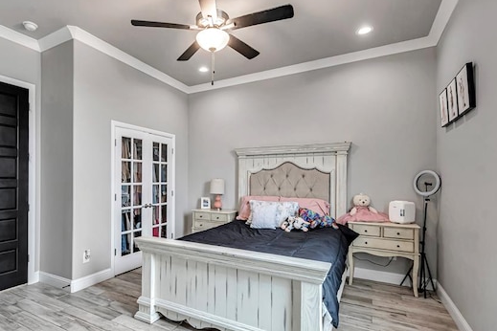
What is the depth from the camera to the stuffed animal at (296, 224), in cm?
328.9
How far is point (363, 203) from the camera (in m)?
3.561
